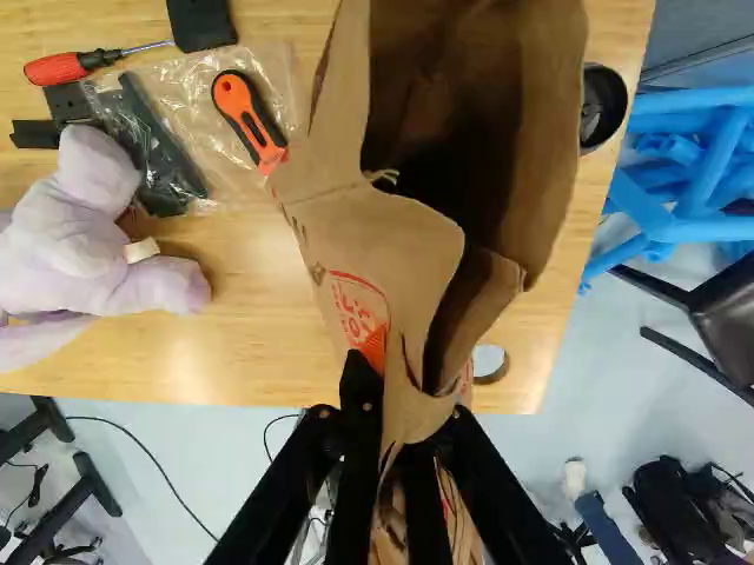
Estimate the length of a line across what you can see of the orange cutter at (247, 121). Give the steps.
Actual size: about 4.3 cm
Edge pixels: (235, 130), (266, 108)
Size in pixels = sqrt((266 - 235)^2 + (130 - 108)^2) = 38 px
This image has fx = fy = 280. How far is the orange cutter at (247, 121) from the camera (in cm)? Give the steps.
Distance from the camera = focal length * actual size / size in pixels = 280 * 4.3 / 38 = 31.7 cm
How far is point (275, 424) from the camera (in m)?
1.482
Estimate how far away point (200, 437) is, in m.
1.526
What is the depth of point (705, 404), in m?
1.408
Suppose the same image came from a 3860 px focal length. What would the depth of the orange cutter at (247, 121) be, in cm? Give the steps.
Distance from the camera = focal length * actual size / size in pixels = 3860 * 4.3 / 38 = 436.8 cm
